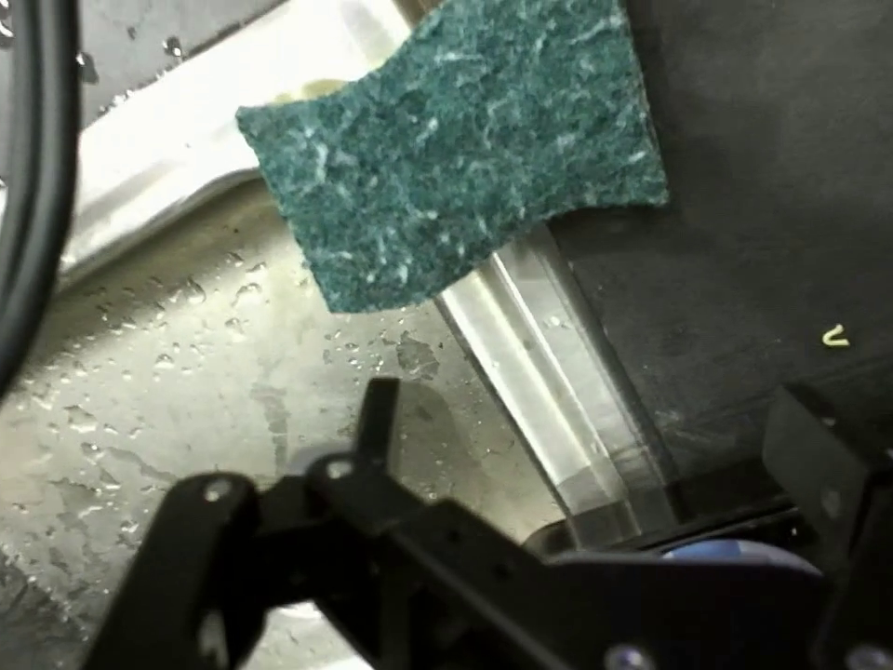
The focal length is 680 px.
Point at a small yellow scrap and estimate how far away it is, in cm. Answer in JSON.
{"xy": [834, 337], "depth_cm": 24.1}
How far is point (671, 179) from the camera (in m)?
0.221
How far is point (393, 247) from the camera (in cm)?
19.9
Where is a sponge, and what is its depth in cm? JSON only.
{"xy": [462, 150], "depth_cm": 18.9}
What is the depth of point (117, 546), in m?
0.513
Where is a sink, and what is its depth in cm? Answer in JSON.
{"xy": [551, 372], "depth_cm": 25.5}
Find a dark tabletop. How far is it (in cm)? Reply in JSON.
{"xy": [797, 186], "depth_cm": 21.9}
